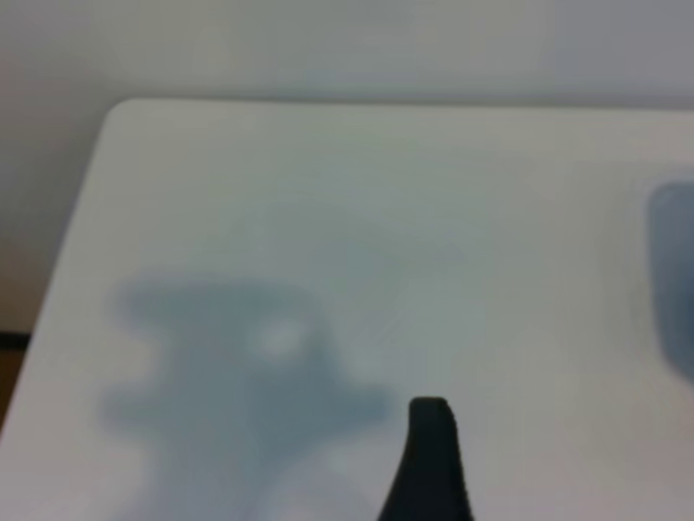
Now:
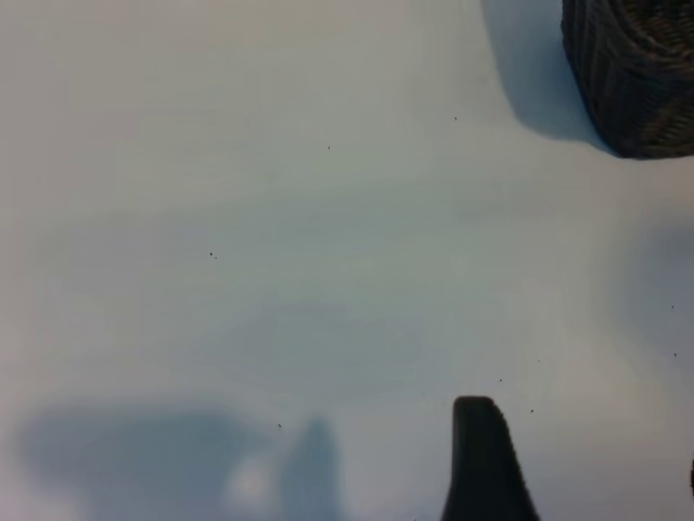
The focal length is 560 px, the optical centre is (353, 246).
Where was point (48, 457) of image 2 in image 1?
out of view
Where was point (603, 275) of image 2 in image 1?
out of view
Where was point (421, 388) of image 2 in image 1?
out of view
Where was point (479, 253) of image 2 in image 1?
out of view
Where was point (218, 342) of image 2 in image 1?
out of view
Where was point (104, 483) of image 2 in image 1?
out of view
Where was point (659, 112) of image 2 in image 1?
out of view
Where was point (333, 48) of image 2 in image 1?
[452, 343]
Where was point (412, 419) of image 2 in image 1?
out of view
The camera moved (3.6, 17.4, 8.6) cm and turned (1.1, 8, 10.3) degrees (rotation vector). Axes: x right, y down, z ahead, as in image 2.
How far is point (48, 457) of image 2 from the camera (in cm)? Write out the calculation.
In image 1: out of view, so can't triangulate
Depth by eye ≈ 21.4 cm
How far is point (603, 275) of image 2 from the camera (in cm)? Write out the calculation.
In image 1: out of view, so can't triangulate
Depth by eye ≈ 25.5 cm
